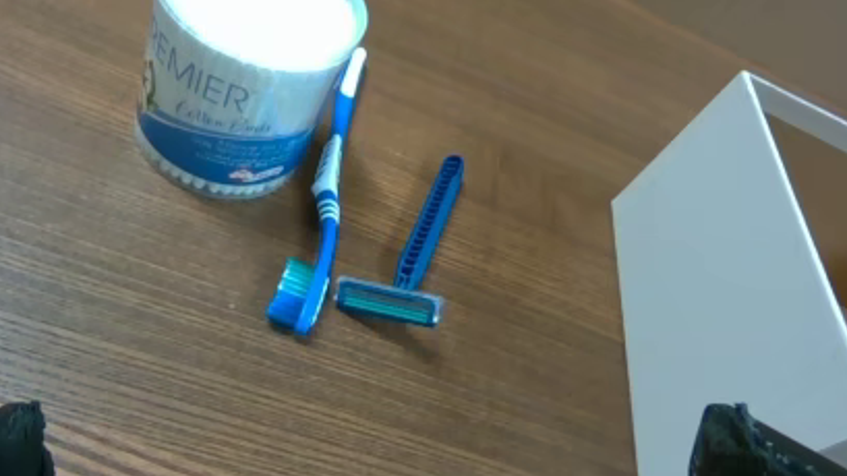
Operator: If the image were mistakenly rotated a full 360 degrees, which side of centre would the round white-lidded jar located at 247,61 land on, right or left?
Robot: left
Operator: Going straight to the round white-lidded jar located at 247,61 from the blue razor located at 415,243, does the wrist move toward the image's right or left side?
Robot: left
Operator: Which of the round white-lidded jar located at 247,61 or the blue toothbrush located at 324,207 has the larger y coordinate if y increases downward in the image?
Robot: the blue toothbrush
